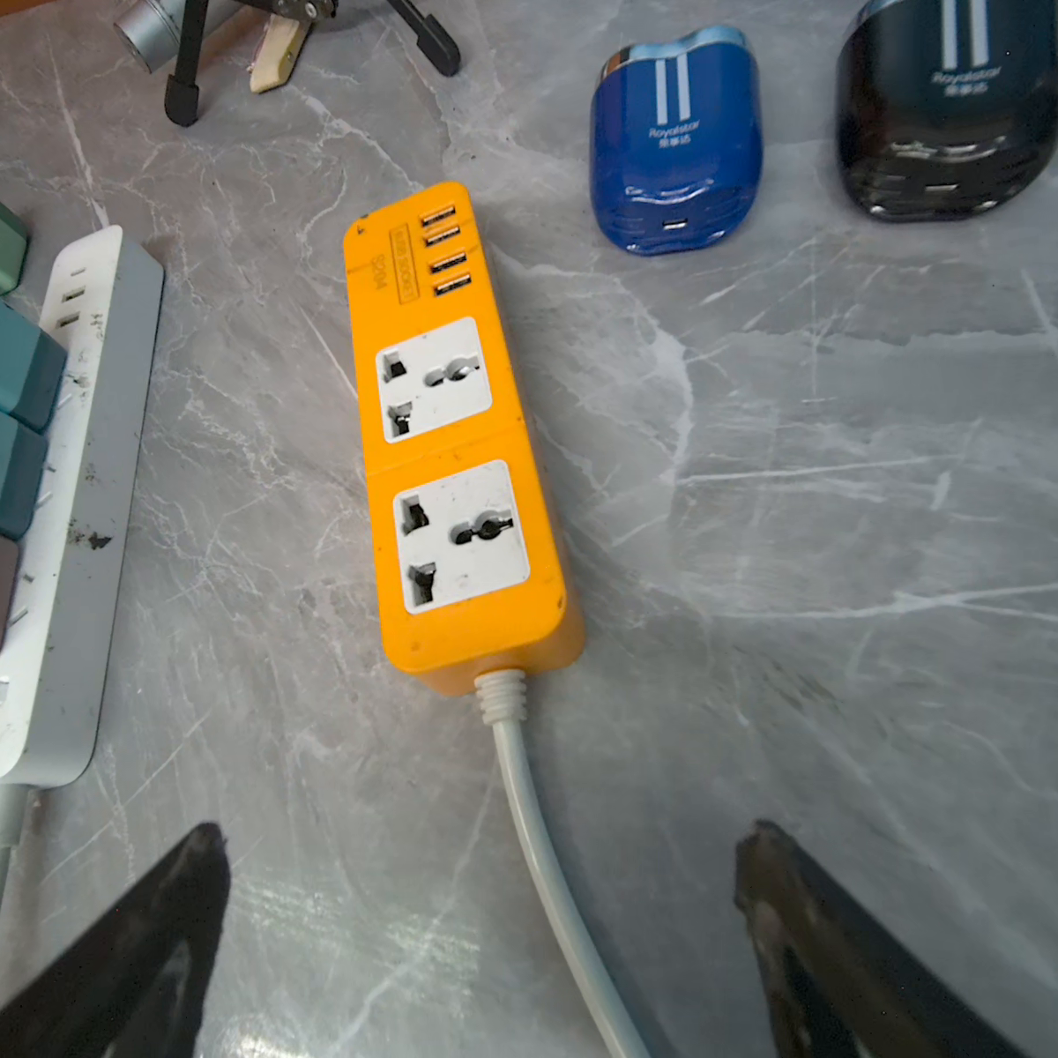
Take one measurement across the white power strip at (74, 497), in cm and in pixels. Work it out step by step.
True size ≈ 21.4 cm
Opposite edges: (3, 782), (137, 245)
Apparent size = √((137 − 3)² + (782 − 245)²) = 553 px
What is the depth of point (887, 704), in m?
0.142
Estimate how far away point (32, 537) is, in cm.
21.1
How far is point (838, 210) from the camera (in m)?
0.197
